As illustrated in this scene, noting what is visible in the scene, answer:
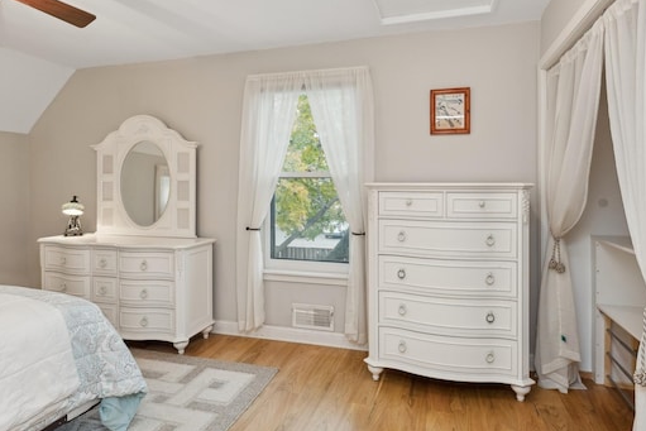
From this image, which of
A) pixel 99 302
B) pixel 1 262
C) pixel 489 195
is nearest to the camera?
pixel 489 195

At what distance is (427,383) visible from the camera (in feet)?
8.49

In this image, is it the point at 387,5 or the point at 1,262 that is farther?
the point at 1,262

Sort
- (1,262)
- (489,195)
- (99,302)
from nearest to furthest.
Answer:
(489,195) < (99,302) < (1,262)

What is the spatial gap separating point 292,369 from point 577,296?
2.05 meters

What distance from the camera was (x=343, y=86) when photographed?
302 cm

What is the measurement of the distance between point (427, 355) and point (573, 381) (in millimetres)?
991

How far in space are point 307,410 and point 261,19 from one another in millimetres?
2570

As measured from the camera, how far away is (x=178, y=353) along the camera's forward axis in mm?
3120

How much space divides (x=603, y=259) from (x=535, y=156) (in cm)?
82

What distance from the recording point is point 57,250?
335 cm

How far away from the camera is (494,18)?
257 centimetres

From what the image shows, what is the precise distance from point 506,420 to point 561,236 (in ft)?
3.82

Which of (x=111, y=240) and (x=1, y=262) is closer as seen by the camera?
(x=111, y=240)

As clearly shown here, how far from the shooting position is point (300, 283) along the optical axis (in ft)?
10.8

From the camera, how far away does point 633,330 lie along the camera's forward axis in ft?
6.68

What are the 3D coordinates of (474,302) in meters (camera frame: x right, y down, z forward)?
(0.92, 0.52, 2.31)

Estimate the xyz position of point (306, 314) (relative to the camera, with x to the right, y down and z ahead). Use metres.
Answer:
(-0.13, 0.82, 3.29)

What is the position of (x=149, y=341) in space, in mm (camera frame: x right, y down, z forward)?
(-1462, 1065, 3385)

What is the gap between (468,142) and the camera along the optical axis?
280 centimetres

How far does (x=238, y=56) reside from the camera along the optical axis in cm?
331

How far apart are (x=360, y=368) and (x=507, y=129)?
203 centimetres

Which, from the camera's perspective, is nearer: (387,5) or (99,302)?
(387,5)
